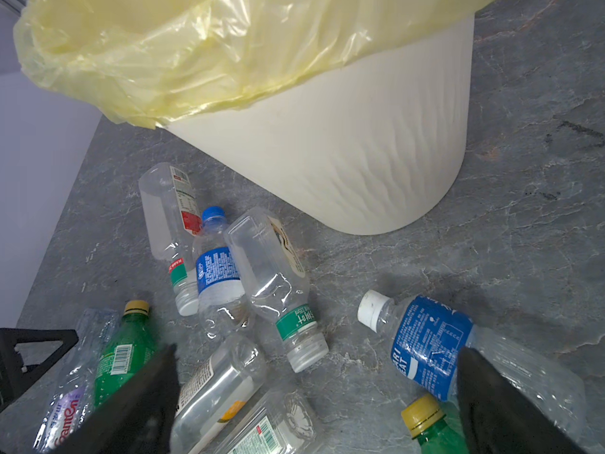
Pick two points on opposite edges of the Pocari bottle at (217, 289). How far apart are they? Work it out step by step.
Actual size ≈ 12.5 cm
Edge pixels: (201, 228), (230, 333)
Size in pixels = √((230 − 201)² + (333 − 228)²) = 109 px
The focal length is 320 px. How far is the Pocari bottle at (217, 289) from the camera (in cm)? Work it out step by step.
Distance from the camera = focal length × actual size / size in pixels = 320 × 12.5 / 109 = 36.7 cm
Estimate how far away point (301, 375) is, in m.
0.342
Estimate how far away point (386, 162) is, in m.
0.222
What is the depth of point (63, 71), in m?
0.135
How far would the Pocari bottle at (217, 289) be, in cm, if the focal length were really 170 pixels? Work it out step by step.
Distance from the camera = focal length × actual size / size in pixels = 170 × 12.5 / 109 = 19.5 cm
